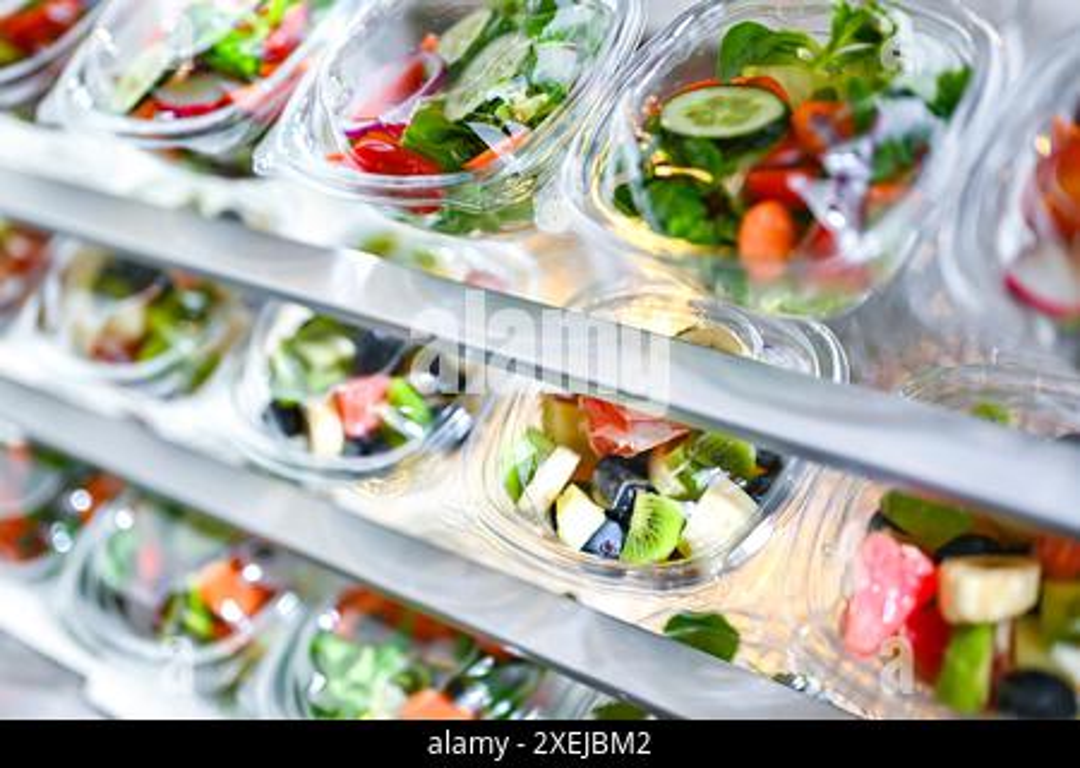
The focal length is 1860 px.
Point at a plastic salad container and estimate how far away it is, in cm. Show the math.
Position in the image: (642, 464)
Endpoints: (502, 546), (838, 349)
Span in pixels = √((838 − 502)² + (546 − 349)²) = 389 px
Real span ≈ 14.1 cm
Distance = focal length × real span / span in pixels = 1860 × 14.1 / 389 = 67.4 cm
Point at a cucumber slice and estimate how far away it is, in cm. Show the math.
Position in the image: (721, 111)
Endpoints: (661, 118), (786, 106)
Span in pixels = √((786 − 661)² + (118 − 106)²) = 126 px
Real span ≈ 4.1 cm
Distance = focal length × real span / span in pixels = 1860 × 4.1 / 126 = 60.5 cm
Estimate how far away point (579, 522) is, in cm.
67.6
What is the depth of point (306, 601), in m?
0.867
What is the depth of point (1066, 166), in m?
0.552
